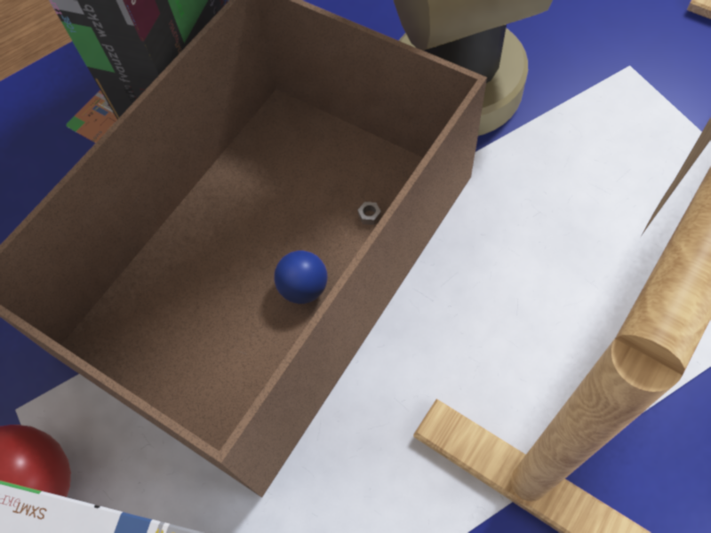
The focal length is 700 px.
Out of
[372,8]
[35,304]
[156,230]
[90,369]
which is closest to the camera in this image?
[90,369]

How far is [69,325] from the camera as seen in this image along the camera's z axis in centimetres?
52.6

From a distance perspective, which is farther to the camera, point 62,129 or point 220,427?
point 62,129

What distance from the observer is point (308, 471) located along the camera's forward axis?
1.568 feet

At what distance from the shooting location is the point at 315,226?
1.843 ft

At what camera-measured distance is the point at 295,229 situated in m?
0.561

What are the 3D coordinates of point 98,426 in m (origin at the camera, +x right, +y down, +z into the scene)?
(-0.185, 0.116, 0.501)

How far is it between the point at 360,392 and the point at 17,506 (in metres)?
0.313

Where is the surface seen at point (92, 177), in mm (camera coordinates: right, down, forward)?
(-178, -61, 472)

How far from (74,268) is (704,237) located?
16.29 inches

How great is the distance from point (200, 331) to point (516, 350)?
0.236 metres

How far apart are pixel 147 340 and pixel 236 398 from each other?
3.34 inches

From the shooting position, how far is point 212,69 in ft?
1.748

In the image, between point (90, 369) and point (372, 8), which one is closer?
point (90, 369)

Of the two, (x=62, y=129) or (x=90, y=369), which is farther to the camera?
(x=62, y=129)

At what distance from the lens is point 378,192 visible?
1.879 ft

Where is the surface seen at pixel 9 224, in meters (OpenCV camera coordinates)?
(-0.292, -0.036, 0.586)

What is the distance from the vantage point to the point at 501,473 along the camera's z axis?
1.502 feet

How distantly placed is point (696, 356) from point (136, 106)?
432mm

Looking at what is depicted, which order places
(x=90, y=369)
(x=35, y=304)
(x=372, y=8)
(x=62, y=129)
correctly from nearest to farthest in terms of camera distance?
1. (x=90, y=369)
2. (x=35, y=304)
3. (x=62, y=129)
4. (x=372, y=8)

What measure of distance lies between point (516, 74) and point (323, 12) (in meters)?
0.177

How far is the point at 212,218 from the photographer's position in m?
0.571

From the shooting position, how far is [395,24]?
0.662 meters
